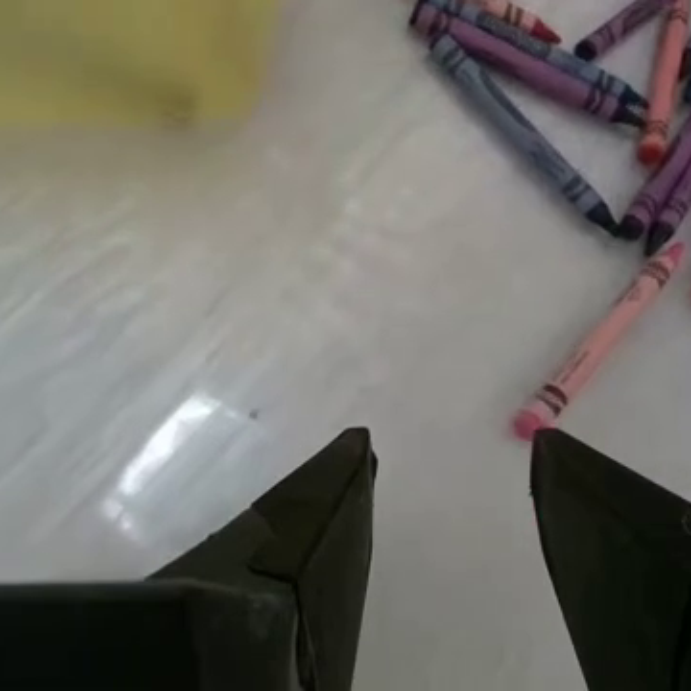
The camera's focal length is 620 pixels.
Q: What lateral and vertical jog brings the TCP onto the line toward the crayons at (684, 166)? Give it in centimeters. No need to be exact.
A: It needs 10 cm to the right and 4 cm up.
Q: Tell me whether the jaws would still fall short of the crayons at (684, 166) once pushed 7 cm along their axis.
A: yep
